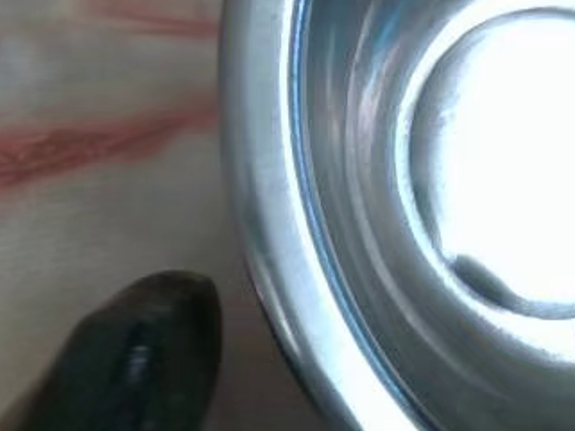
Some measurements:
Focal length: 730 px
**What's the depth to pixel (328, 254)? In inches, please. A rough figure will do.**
Pixel (328, 254) sits about 3 inches away.

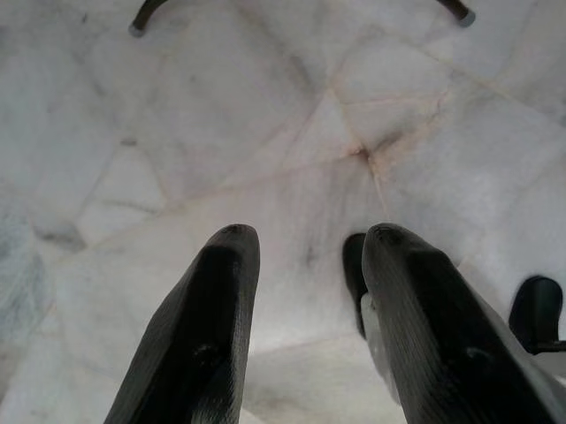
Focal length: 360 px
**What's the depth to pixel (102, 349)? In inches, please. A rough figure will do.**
Pixel (102, 349) sits about 29 inches away.

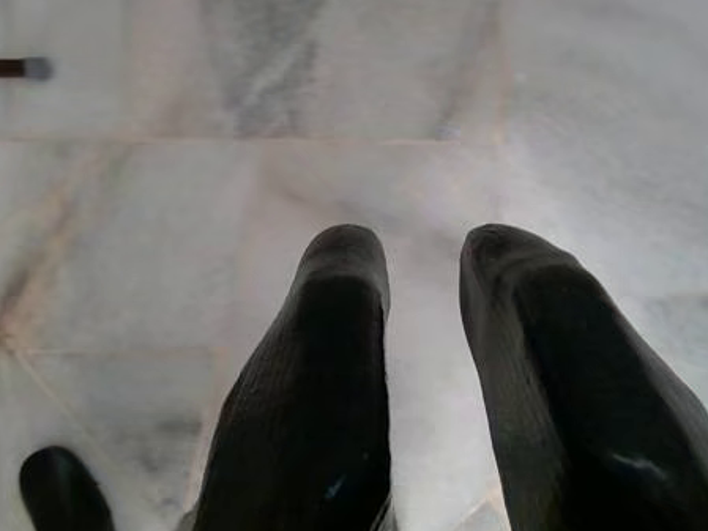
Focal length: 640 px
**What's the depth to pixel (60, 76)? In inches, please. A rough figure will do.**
Pixel (60, 76) sits about 29 inches away.

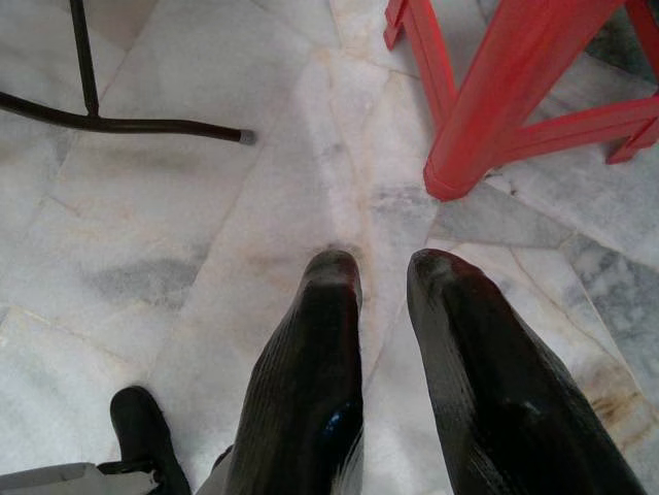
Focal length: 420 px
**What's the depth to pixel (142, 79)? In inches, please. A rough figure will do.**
Pixel (142, 79) sits about 31 inches away.

